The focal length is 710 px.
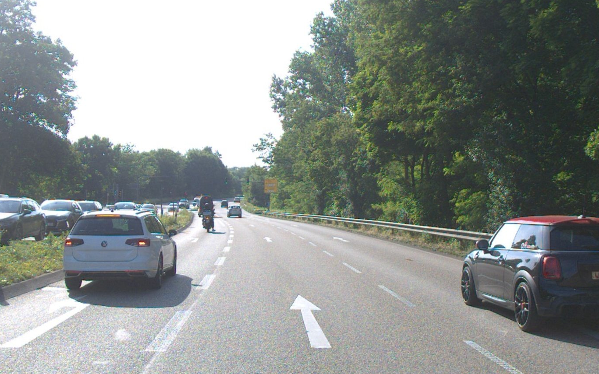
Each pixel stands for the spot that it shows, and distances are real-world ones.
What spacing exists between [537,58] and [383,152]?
61.5ft

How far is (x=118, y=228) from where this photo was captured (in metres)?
12.0

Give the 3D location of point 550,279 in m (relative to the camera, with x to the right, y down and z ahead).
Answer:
(2.97, 1.04, 8.41)

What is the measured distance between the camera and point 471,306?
11.3m

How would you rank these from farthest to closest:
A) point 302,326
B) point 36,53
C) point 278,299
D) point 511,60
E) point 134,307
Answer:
1. point 36,53
2. point 511,60
3. point 278,299
4. point 134,307
5. point 302,326

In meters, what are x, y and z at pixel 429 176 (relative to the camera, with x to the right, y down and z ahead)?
(7.26, -0.58, 39.67)

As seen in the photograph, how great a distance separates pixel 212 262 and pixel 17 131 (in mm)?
46123

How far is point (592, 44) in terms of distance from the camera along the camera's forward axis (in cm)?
2165

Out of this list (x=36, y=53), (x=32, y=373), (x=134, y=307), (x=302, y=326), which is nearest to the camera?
(x=32, y=373)

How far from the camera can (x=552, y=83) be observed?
2442 cm

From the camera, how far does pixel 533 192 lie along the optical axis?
82.8 ft

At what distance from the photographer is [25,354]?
24.5 ft

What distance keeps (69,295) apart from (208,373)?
21.9ft

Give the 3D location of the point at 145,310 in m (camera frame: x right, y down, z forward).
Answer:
(-2.34, 1.79, 10.64)

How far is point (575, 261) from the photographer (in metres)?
8.22

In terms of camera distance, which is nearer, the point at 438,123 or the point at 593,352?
the point at 593,352

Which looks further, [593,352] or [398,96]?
[398,96]

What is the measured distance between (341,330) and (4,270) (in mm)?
7897

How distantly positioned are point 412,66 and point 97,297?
1829cm

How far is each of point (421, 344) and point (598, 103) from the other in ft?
59.8

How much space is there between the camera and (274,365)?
690 centimetres

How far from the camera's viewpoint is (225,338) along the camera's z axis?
836 cm

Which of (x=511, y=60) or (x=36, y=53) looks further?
(x=36, y=53)
